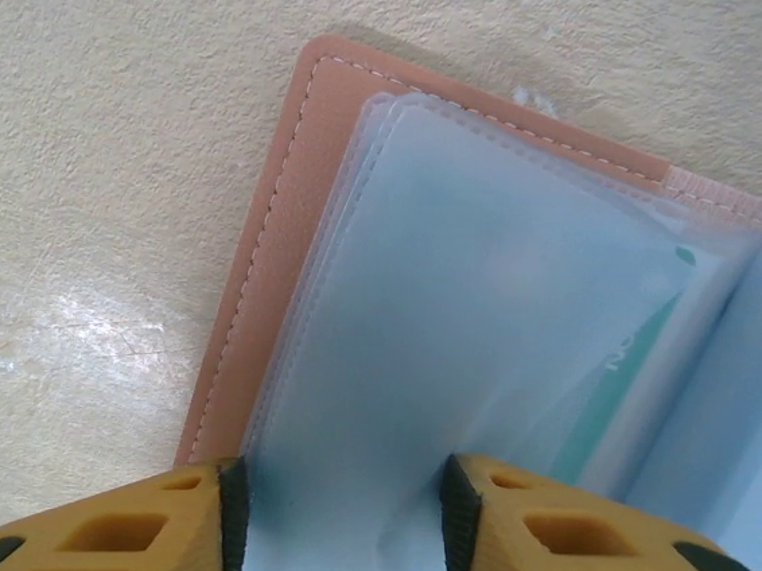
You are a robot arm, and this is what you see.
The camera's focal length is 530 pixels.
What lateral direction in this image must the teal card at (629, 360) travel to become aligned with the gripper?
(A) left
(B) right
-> (A)
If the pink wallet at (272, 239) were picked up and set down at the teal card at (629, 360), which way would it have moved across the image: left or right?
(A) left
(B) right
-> (B)
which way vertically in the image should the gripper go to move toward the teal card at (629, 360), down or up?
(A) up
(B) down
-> (A)
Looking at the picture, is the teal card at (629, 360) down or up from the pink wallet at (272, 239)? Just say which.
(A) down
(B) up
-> (A)
